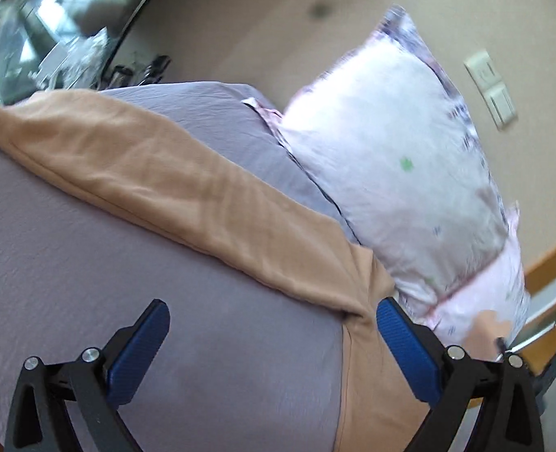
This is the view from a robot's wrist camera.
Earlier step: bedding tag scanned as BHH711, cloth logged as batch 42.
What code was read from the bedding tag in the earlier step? BHH711
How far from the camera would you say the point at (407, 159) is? approx. 0.331 m
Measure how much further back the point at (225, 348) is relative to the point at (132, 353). approx. 0.070 m
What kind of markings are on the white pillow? Scattered small, faint plant-like prints
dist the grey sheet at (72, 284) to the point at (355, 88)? approx. 0.447 m
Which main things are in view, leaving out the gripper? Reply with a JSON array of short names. ["grey-purple sheet", "tan cloth", "white patterned pillow", "beige wall", "white wall switches or sockets"]
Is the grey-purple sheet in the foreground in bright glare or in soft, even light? It is in soft, fairly even light without bright glare.
